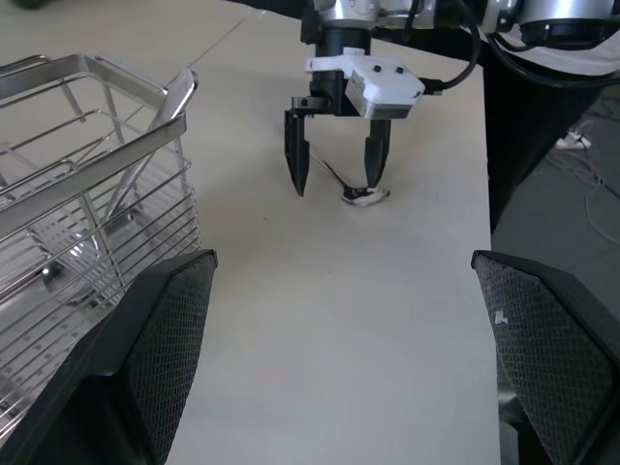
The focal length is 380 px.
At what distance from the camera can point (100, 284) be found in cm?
24.2

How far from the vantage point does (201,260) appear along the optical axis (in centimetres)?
9.4

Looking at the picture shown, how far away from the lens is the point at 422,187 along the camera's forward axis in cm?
38.6

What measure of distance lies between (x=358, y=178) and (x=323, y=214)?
6.5cm

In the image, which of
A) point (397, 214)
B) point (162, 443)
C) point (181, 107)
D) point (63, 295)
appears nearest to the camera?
point (162, 443)

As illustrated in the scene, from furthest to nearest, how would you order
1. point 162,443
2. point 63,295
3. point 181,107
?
1. point 63,295
2. point 181,107
3. point 162,443

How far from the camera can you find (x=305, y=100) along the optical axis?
306 mm

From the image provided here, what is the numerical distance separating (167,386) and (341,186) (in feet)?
1.033

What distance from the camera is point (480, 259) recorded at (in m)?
0.098

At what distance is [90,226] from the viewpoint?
0.189 m

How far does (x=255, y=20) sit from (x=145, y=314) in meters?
0.661

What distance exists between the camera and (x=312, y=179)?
1.219ft

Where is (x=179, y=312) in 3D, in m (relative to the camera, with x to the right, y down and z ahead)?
(-0.026, 0.016, 0.077)

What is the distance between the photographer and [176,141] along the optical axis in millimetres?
209

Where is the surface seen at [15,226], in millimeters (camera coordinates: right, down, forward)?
(-111, -3, 144)

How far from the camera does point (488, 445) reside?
0.233 meters

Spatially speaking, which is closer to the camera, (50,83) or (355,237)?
(50,83)

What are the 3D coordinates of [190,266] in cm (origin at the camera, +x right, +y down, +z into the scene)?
(-2.6, 0.7, 8.6)

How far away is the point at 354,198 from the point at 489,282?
0.864 ft

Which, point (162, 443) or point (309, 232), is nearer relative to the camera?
point (162, 443)

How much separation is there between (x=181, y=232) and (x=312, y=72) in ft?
0.557

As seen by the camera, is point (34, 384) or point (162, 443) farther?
point (34, 384)
